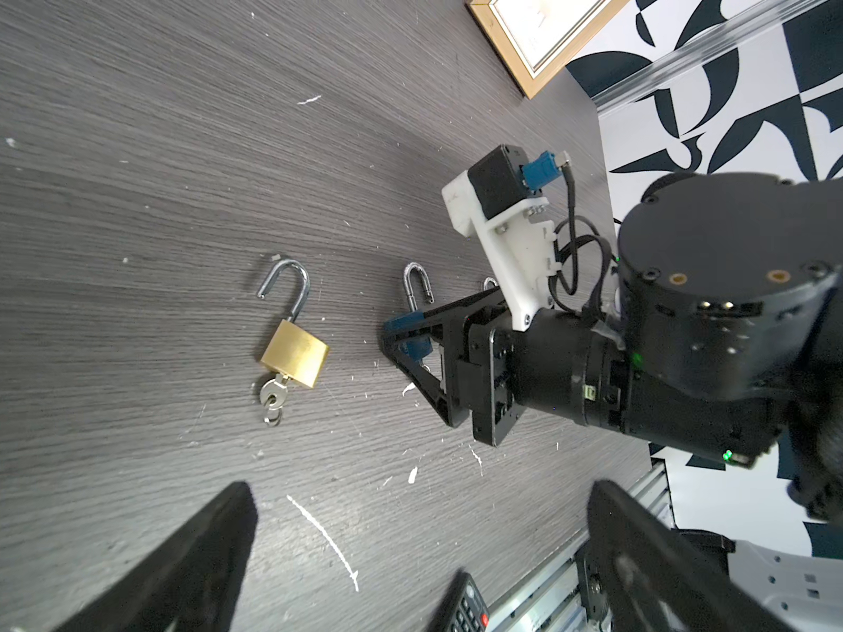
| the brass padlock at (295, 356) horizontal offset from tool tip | 7 centimetres to the left |
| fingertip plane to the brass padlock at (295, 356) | 11 centimetres |
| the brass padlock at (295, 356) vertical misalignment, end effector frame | 3 centimetres down |
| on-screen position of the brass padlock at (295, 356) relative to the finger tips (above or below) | above |
